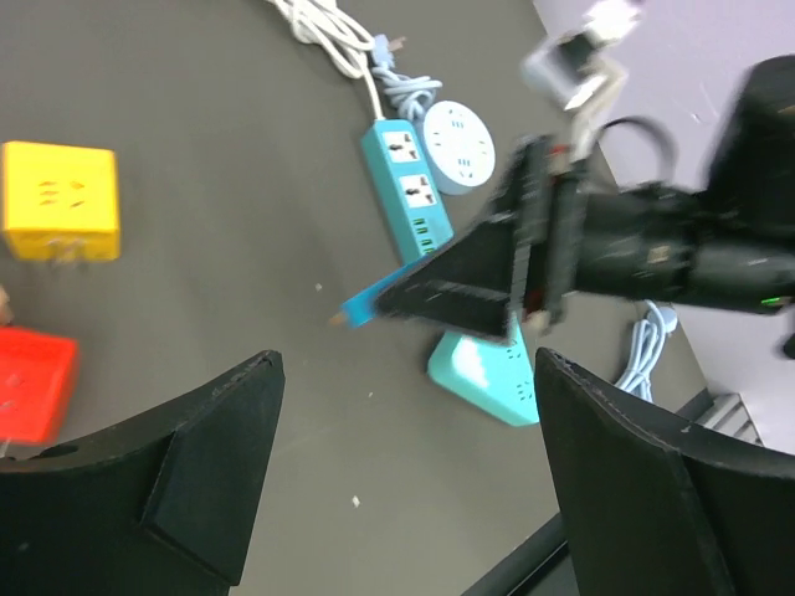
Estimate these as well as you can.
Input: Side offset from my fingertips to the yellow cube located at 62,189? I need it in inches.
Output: 9 in left
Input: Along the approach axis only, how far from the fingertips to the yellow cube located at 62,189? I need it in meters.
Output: approximately 0.16 m
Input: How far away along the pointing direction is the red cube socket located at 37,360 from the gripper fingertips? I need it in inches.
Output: approximately 3 in
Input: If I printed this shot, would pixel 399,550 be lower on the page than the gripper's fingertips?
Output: yes
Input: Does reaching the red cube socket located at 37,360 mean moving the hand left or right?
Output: left
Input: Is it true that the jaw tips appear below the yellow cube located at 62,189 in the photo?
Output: yes
